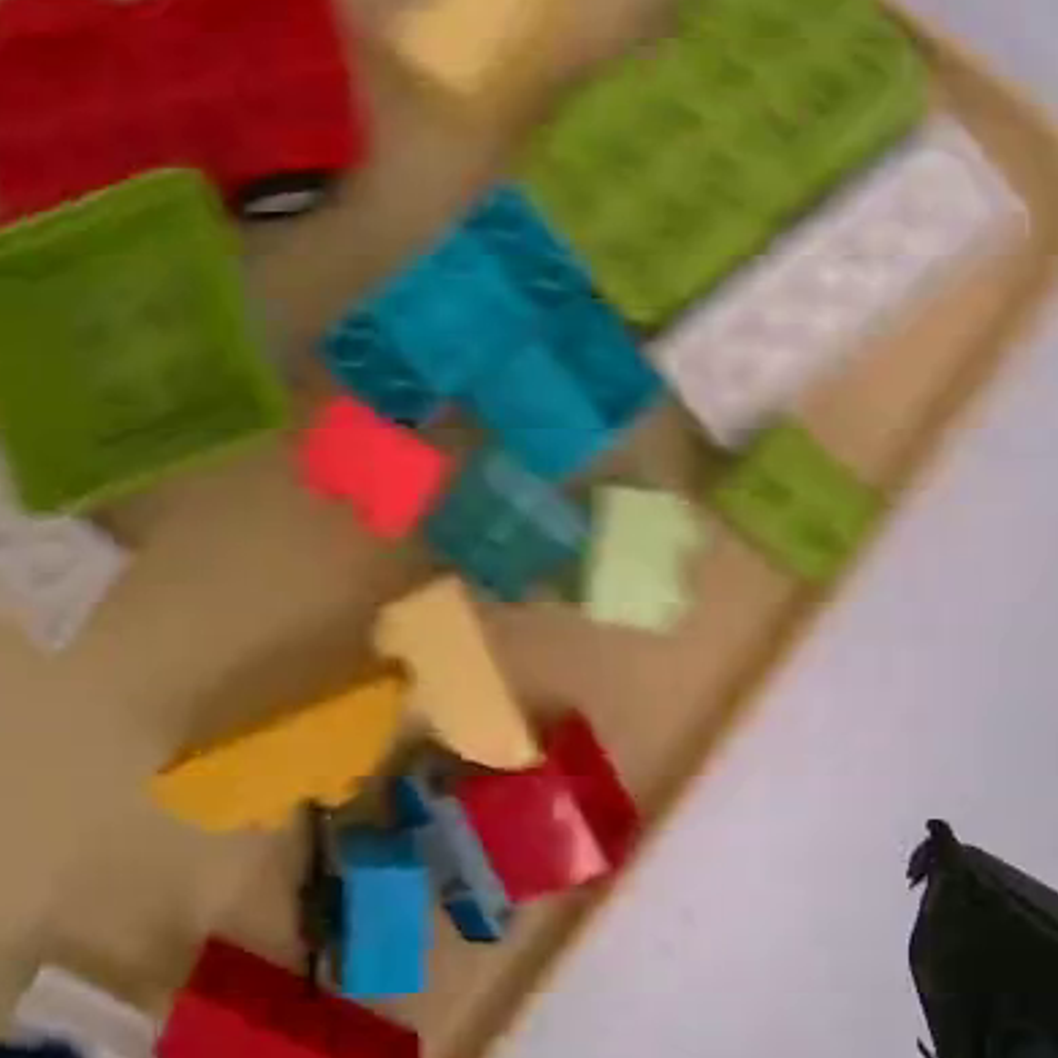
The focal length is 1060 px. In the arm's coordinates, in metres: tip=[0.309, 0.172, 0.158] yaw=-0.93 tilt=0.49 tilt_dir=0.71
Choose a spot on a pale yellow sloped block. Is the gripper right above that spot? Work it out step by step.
Pale yellow sloped block: at (454, 674)
Going straight down, the gripper lands at: (424, 694)
Offset right in the image ~ 0.007 m
Offset up in the image ~ 0.005 m
Image right, in the arm's axes = (cos(yaw), sin(yaw)) = (cos(-0.93), sin(-0.93)) = (0.598, -0.802)
Image up, in the arm's axes = (-sin(yaw), cos(yaw)) = (0.802, 0.598)
Move = offset right * image right + offset up * image up = 0.007 * (0.598, -0.802) + 0.005 * (0.802, 0.598) = (0.008, -0.003) m
Target = tip + move = (0.309, 0.172) + (0.008, -0.003) = (0.317, 0.169) m
Length of the move = sqrt(0.008**2 + (-0.003)**2) = 0.009 m
Lined up (within 0.02 m)? 0.009 < 0.02, so yes
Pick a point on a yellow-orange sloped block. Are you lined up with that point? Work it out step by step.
Yellow-orange sloped block: at (286, 758)
Going straight down, the gripper lands at: (424, 694)
Offset right in the image ~ -0.032 m
Offset up in the image ~ -0.015 m
Image right, in the arm's axes = (cos(yaw), sin(yaw)) = (cos(-0.93), sin(-0.93)) = (0.598, -0.802)
Image up, in the arm's axes = (-sin(yaw), cos(yaw)) = (0.802, 0.598)
Move = offset right * image right + offset up * image up = -0.032 * (0.598, -0.802) + (-0.015) * (0.802, 0.598) = (-0.031, 0.017) m
Target = tip + move = (0.309, 0.172) + (-0.031, 0.017) = (0.278, 0.189) m
Length of the move = sqrt((-0.031)**2 + 0.017**2) = 0.035 m
Lined up (within 0.02 m)? 0.035 >= 0.02, so no
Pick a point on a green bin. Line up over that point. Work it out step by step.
Green bin: at (109, 340)
Going straight down, the gripper lands at: (424, 694)
Offset right in the image ~ -0.071 m
Offset up in the image ~ 0.082 m
Image right, in the arm's axes = (cos(yaw), sin(yaw)) = (cos(-0.93), sin(-0.93)) = (0.598, -0.802)
Image up, in the arm's axes = (-sin(yaw), cos(yaw)) = (0.802, 0.598)
Move = offset right * image right + offset up * image up = -0.071 * (0.598, -0.802) + 0.082 * (0.802, 0.598) = (0.023, 0.106) m
Target = tip + move = (0.309, 0.172) + (0.023, 0.106) = (0.332, 0.278) m
Length of the move = sqrt(0.023**2 + 0.106**2) = 0.108 m
Lined up before the move (within 0.02 m)? 0.108 >= 0.02, so no
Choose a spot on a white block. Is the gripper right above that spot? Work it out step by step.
White block: at (842, 272)
Going straight down, the gripper lands at: (424, 694)
Offset right in the image ~ 0.103 m
Offset up in the image ~ 0.101 m
Image right, in the arm's axes = (cos(yaw), sin(yaw)) = (cos(-0.93), sin(-0.93)) = (0.598, -0.802)
Image up, in the arm's axes = (-sin(yaw), cos(yaw)) = (0.802, 0.598)
Move = offset right * image right + offset up * image up = 0.103 * (0.598, -0.802) + 0.101 * (0.802, 0.598) = (0.143, -0.022) m
Target = tip + move = (0.309, 0.172) + (0.143, -0.022) = (0.452, 0.150) m
Length of the move = sqrt(0.143**2 + (-0.022)**2) = 0.145 m
Lined up (within 0.02 m)? 0.145 >= 0.02, so no
